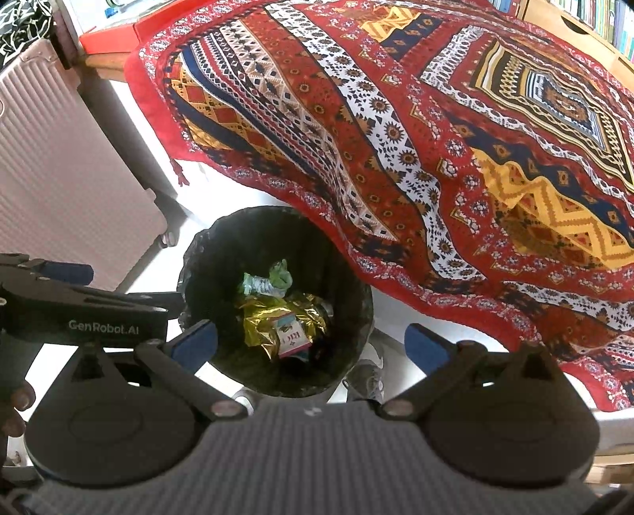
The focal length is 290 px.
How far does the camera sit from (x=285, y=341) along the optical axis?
0.498m

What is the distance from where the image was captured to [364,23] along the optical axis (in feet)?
0.888

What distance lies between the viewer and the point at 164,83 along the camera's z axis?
276mm

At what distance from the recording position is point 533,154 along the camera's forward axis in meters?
0.170

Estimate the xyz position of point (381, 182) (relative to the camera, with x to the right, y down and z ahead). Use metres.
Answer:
(0.055, -0.058, 0.236)

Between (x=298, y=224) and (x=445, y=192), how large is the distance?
0.295 metres

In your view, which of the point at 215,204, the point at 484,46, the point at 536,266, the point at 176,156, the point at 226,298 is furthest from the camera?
the point at 215,204

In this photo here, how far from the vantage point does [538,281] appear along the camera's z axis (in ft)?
0.723

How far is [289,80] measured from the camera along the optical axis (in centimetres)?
21.9

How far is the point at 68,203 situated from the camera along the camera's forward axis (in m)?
0.508

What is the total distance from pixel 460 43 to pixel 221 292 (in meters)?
0.534

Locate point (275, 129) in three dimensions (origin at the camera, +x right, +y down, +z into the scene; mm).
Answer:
(-39, -124, 276)

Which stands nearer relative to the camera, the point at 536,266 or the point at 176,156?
the point at 536,266

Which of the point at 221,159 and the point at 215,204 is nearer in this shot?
the point at 221,159

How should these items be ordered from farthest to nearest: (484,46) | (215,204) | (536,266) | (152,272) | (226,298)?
(152,272), (215,204), (226,298), (484,46), (536,266)

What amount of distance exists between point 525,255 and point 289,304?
421mm

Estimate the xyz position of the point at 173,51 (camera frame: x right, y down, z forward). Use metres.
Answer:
(-0.167, -0.239, 0.260)

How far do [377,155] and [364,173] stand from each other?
0.022 m

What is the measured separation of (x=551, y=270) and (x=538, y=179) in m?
0.089

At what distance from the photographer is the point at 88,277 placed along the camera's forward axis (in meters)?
0.211

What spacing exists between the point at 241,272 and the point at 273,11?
45.2 cm

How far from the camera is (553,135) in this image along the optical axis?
0.188 meters

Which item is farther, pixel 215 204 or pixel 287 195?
pixel 215 204
